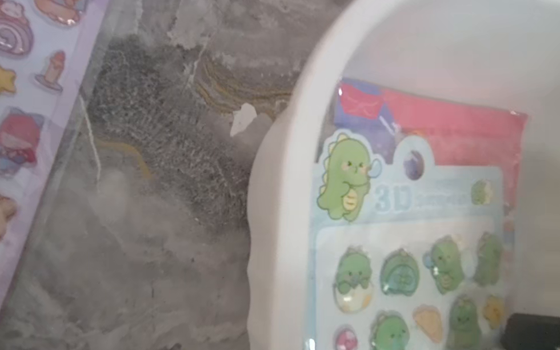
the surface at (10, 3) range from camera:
11.6 cm
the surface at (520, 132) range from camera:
15.6 cm
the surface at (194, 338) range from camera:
12.4 cm
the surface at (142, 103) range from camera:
12.6 cm
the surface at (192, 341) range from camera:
12.4 cm
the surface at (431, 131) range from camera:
14.5 cm
